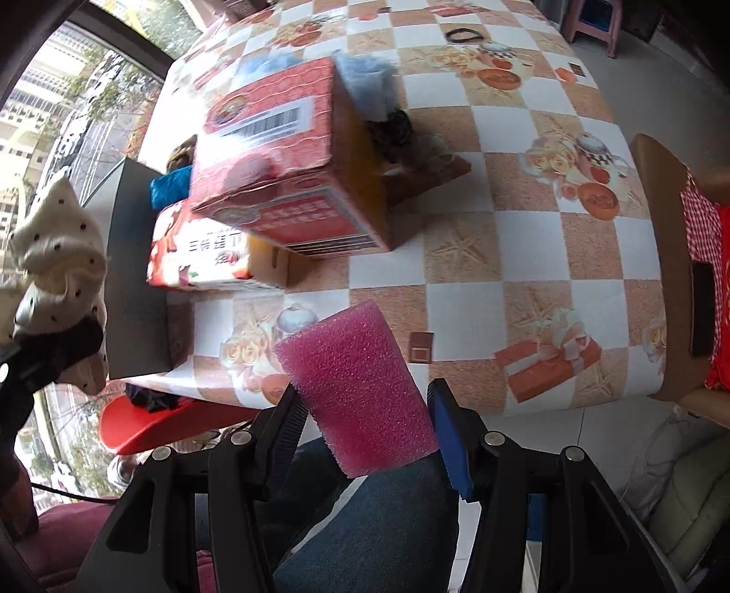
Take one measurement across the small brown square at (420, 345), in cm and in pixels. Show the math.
Physical span: about 2.6 cm
Opposite edges: (419, 363), (421, 332)
Span in pixels = sqrt((421 - 419)^2 + (363 - 332)^2) = 31 px
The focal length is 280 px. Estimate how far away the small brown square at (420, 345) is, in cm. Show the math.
Distance from the camera = focal length * physical span / span in pixels = 280 * 2.6 / 31 = 23.5 cm
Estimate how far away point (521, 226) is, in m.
0.211
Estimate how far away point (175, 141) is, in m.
0.324
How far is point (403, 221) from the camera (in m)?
0.236
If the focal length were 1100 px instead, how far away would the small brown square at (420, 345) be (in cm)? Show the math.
Distance from the camera = focal length * physical span / span in pixels = 1100 * 2.6 / 31 = 92.3 cm
